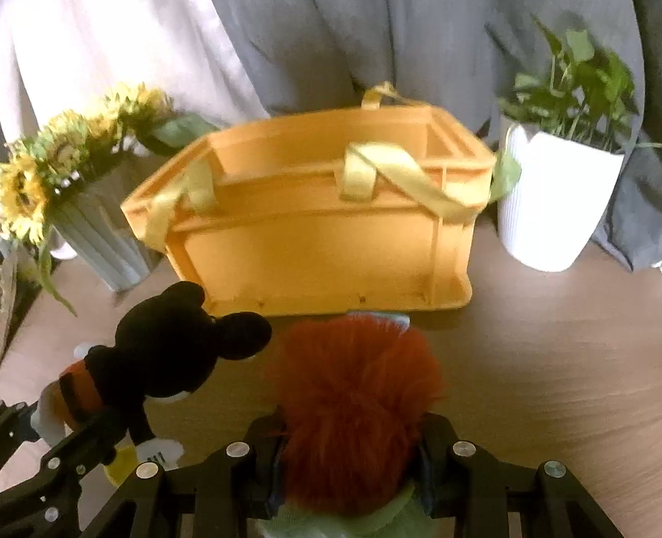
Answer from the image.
sensor-to-surface at <189, 89> distance:
13.5 inches
farther of the surface at <154, 92> and the surface at <471, 168>:
the surface at <154, 92>
the surface at <462, 58> z-depth:
10.6 inches
sensor-to-surface at <577, 151> distance:
7.4 inches
range delta the surface at <278, 92> minus the surface at <367, 206>:
8.0 inches
Euclidean distance the surface at <462, 58> to the surface at <154, 92>:
14.2 inches
